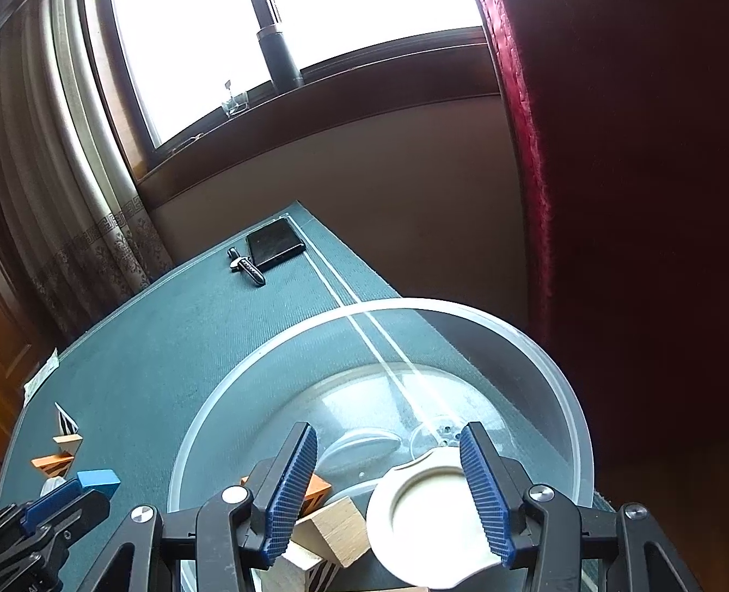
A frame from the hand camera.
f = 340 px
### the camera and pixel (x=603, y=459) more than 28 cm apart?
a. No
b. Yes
b

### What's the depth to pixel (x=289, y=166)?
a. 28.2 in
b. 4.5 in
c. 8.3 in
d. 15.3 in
a

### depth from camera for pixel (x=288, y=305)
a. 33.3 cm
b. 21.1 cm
a

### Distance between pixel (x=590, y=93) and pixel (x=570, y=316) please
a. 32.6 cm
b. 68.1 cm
a

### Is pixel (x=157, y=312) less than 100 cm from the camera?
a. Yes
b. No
a

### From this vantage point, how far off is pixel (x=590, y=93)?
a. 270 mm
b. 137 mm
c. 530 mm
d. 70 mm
a

